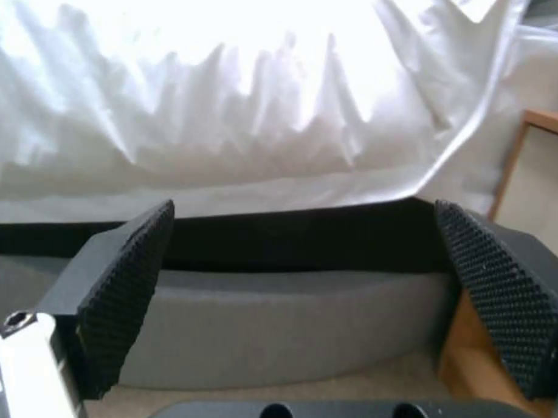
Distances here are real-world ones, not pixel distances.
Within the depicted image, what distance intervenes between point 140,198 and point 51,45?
0.15m

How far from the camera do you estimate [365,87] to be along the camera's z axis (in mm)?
350

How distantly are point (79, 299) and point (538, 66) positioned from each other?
58.6cm

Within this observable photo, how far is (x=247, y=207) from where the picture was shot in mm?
388

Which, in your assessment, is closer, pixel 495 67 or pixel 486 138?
pixel 495 67

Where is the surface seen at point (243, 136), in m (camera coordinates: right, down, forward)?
(-0.042, -0.065, 0.348)

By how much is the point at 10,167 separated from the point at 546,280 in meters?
0.47

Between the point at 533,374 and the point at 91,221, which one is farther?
the point at 91,221

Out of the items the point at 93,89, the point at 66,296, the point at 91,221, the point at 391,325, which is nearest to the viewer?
the point at 66,296

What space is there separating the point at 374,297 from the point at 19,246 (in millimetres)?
571

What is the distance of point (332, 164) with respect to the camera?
37.5 centimetres

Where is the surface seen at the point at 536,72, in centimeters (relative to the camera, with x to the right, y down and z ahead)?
(38.0, -15.1, 43.1)

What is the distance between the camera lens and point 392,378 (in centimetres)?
60.1

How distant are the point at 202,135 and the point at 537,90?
1.608 ft

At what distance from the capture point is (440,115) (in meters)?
0.35

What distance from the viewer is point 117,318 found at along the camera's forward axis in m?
0.08

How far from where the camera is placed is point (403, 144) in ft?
1.21

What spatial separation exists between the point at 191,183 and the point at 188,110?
6.7cm

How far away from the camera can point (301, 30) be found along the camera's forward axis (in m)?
0.33

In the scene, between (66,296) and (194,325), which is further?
(194,325)

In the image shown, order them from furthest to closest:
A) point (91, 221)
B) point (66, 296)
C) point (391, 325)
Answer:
1. point (391, 325)
2. point (91, 221)
3. point (66, 296)

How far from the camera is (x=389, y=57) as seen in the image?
34.3 cm

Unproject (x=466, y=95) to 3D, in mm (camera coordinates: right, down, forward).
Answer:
(218, -99, 340)
